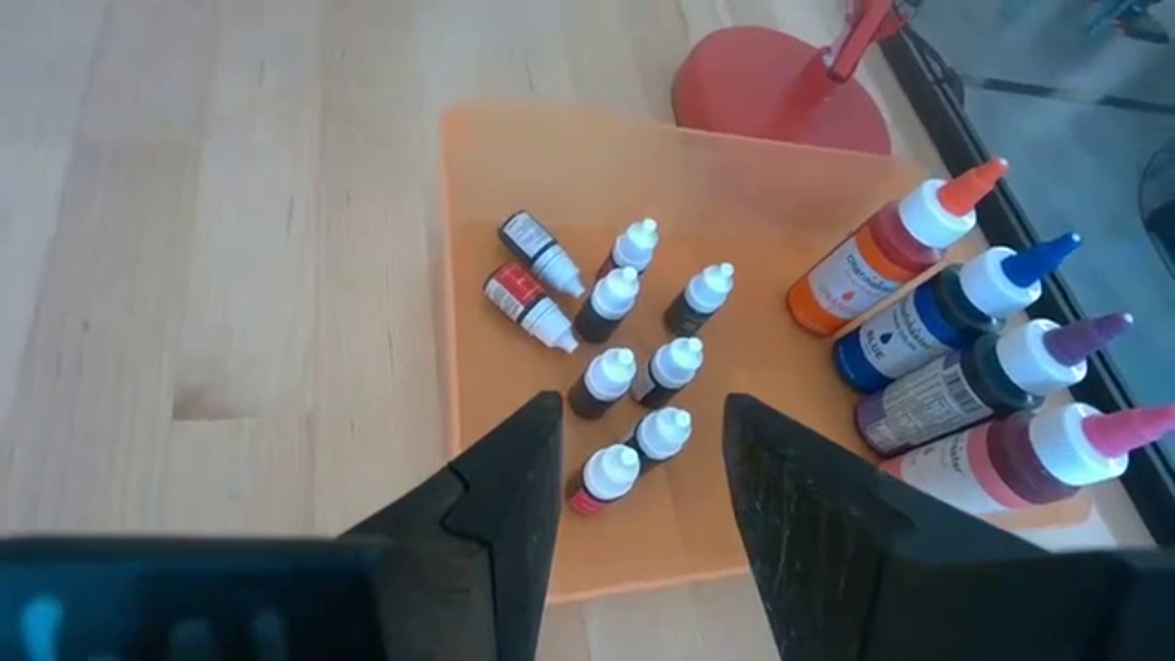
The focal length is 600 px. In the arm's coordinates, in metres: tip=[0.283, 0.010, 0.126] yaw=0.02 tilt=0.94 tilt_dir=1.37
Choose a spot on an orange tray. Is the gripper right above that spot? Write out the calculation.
Orange tray: at (581, 566)
Spot straight below the gripper: (514, 563)
Gap right in the image ≈ 0.026 m
Gap up in the image ≈ 0.000 m
Image right, in the arm's axes = (cos(yaw), sin(yaw)) = (cos(0.02), sin(0.02)) = (1.000, 0.020)
Image up, in the arm's axes = (-sin(yaw), cos(yaw)) = (-0.020, 1.000)
Move = gap right × image right + gap up × image up = 0.026 × (1.000, 0.020) + 0.000 × (-0.020, 1.000) = (0.026, 0.001) m
Target = tip + move = (0.283, 0.010) + (0.026, 0.001) = (0.309, 0.011) m
Distance to move = √(0.026² + 0.001²) = 0.026 m
Lined up (within 0.02 m)? 0.026 ≥ 0.02, so no
